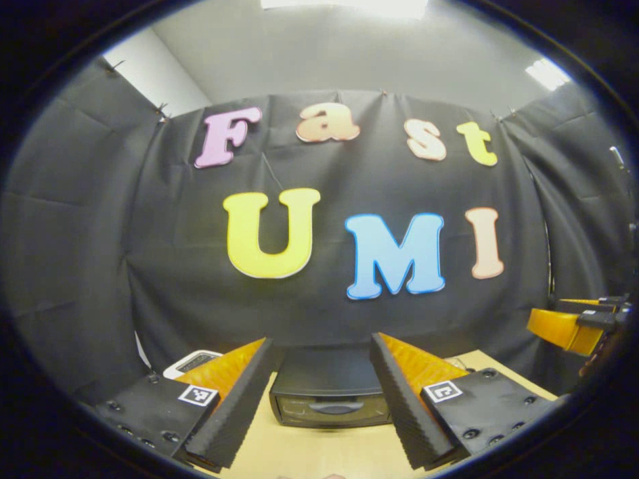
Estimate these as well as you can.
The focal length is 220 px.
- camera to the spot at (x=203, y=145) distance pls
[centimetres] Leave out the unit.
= 82.1
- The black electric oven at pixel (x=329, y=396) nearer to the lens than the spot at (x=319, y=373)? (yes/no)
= yes
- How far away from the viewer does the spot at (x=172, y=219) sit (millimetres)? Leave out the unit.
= 752
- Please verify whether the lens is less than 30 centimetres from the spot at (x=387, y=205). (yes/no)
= no
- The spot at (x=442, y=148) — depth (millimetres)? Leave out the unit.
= 788
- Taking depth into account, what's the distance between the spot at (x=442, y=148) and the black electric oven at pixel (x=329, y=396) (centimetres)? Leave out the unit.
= 109.8
